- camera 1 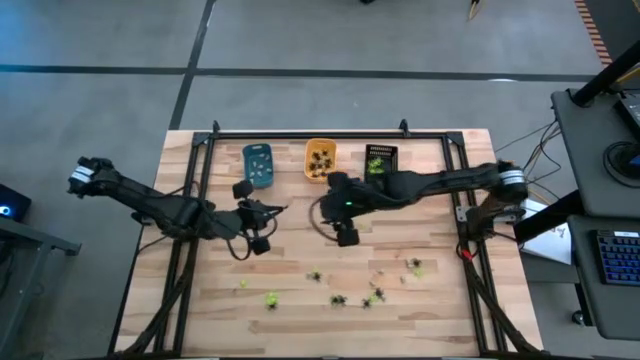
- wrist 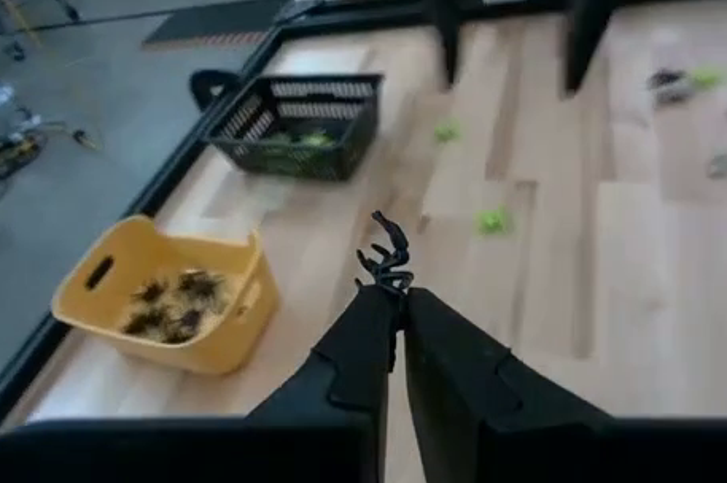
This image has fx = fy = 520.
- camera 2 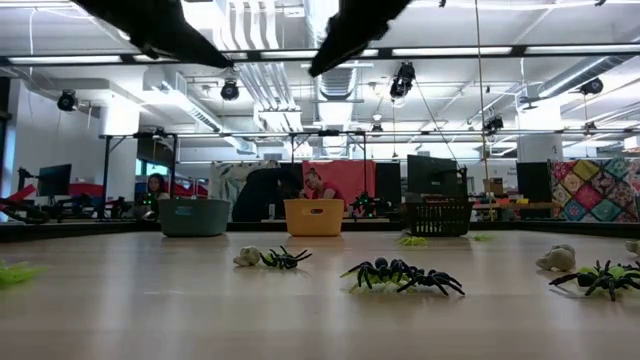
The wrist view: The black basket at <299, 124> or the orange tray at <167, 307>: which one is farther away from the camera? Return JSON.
{"answer": "black basket"}

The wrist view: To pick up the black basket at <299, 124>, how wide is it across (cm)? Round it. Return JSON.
{"answer_cm": 16}

